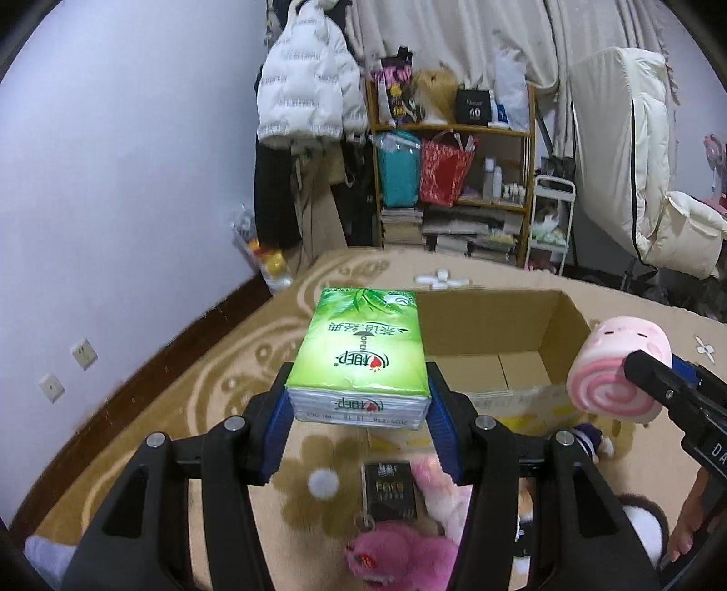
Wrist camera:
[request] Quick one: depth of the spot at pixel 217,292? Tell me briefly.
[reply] Somewhere near 120.4 cm.
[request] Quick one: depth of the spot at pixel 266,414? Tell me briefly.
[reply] Somewhere near 8.3 cm.
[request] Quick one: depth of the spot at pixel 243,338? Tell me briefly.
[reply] Somewhere near 45.9 cm.
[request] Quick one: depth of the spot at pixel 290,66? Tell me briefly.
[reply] Somewhere near 70.6 cm.
